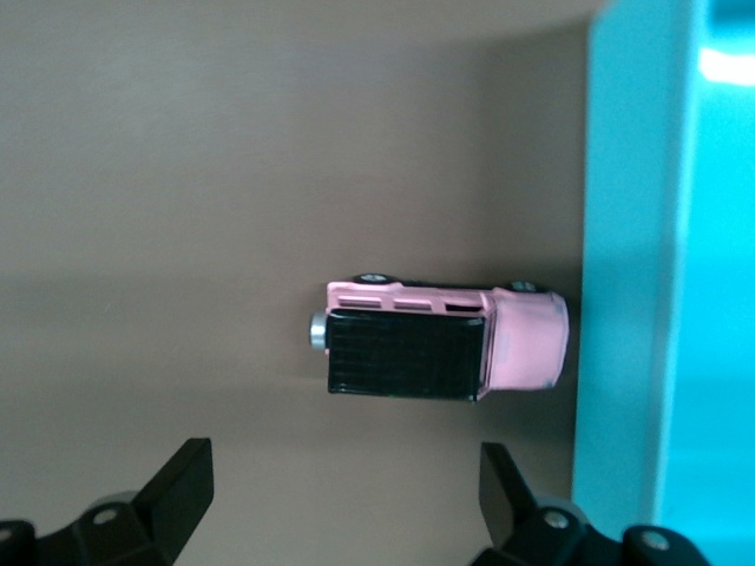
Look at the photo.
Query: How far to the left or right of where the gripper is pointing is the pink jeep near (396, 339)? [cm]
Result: 1.8 cm to the right
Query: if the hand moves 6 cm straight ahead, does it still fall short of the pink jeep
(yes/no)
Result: no
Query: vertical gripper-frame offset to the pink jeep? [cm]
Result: 3.2 cm up
